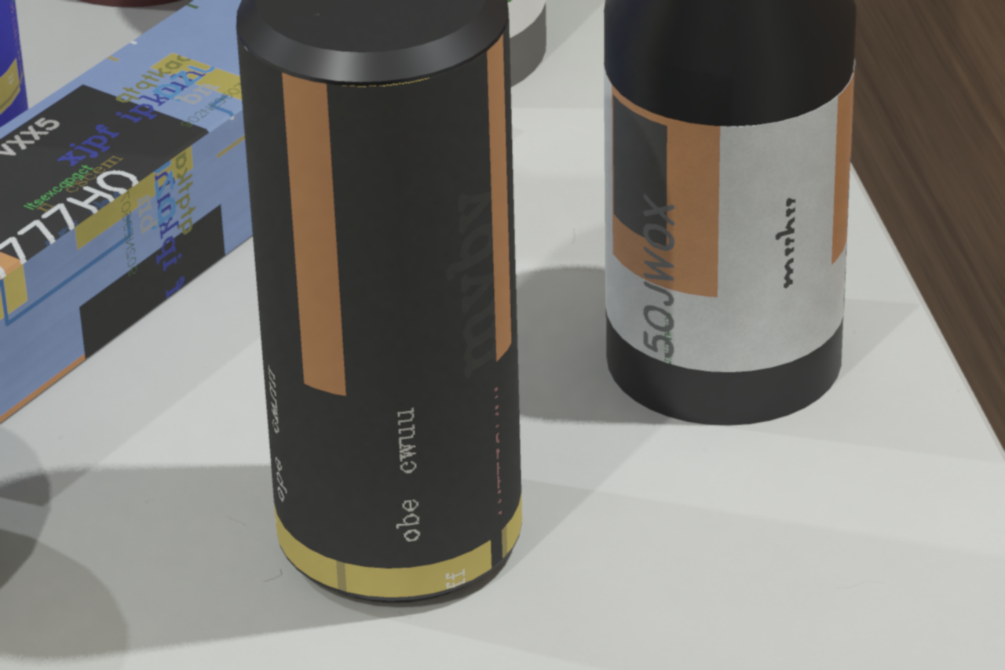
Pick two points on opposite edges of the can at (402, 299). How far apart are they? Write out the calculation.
Real size ≈ 5.2 cm
Opposite edges: (257, 303), (516, 296)
Size in pixels = √((516 − 257)² + (303 − 296)²) = 259 px
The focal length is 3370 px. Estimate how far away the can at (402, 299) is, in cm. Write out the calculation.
Distance = focal length × real size ÷ size in pixels = 3370 × 5.2 ÷ 259 = 67.7 cm
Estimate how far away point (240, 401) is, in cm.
77.0
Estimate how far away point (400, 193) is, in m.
0.647
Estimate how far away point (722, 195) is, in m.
0.723
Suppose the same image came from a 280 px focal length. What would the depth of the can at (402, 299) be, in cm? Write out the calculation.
Distance = focal length × real size ÷ size in pixels = 280 × 5.2 ÷ 259 = 5.6 cm
